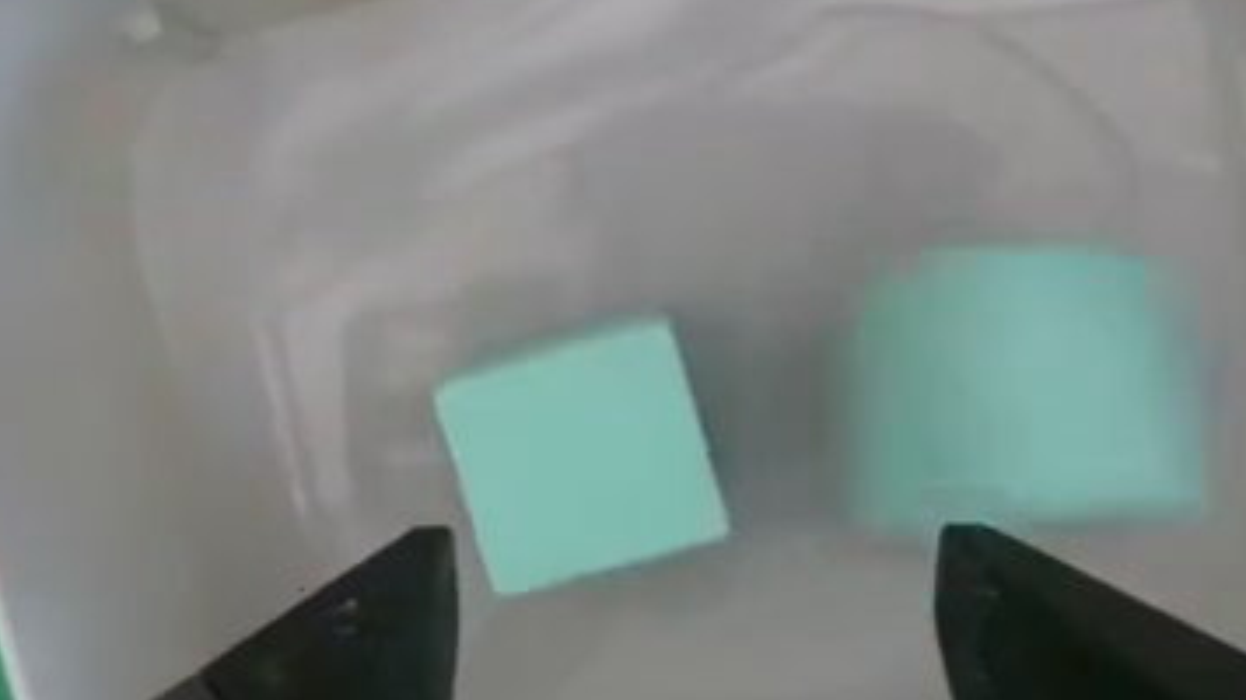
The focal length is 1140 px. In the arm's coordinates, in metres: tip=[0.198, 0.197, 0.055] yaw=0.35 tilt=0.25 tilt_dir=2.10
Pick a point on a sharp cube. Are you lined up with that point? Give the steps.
Sharp cube: pixel (579, 456)
Going straight down, the gripper lands at: (688, 527)
Error right in the image ≈ -0.014 m
Error up in the image ≈ 0.008 m
Image right, in the arm's axes = (cos(yaw), sin(yaw)) = (cos(0.35), sin(0.35)) = (0.939, 0.343)
Image up, in the arm's axes = (-sin(yaw), cos(yaw)) = (-0.343, 0.939)
Move = error right × image right + error up × image up = -0.014 × (0.939, 0.343) + 0.008 × (-0.343, 0.939) = (-0.016, 0.003) m
New position = tip + move = (0.198, 0.197) + (-0.016, 0.003) = (0.182, 0.200) m
Length of the move = √((-0.016)² + 0.003²) = 0.016 m
Lined up (within 0.02 m)? 0.016 < 0.02, so yes
